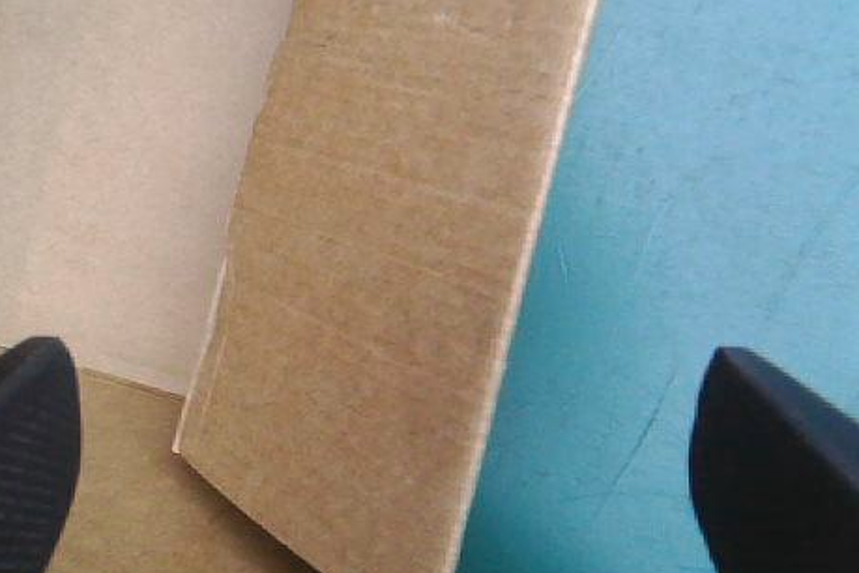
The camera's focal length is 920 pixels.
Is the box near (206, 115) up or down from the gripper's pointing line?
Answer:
You'd move down.
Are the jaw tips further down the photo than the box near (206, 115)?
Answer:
Yes.
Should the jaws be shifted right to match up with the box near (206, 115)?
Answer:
No
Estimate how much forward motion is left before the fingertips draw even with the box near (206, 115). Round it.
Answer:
About 19 cm, forward only.
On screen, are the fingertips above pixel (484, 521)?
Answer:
Yes.
